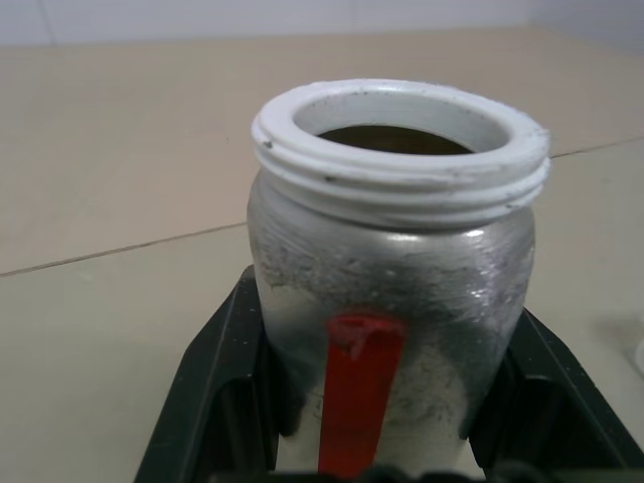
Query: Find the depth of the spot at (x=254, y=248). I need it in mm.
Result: roughly 61 millimeters
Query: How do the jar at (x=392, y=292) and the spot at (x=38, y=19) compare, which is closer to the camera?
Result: the jar at (x=392, y=292)
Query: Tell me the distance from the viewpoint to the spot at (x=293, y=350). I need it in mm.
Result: roughly 60 millimeters
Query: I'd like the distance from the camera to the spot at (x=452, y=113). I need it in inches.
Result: roughly 2.6 inches
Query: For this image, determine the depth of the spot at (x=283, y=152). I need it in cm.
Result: roughly 5.2 centimeters
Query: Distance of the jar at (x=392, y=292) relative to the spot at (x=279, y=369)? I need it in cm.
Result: roughly 2.6 centimeters
